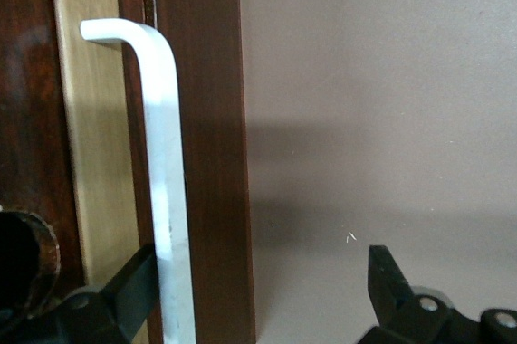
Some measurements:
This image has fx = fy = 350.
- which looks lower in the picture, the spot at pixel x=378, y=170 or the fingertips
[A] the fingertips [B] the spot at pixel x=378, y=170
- A
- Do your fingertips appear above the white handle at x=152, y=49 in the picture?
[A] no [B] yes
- A
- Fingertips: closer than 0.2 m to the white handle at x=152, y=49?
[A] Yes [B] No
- A
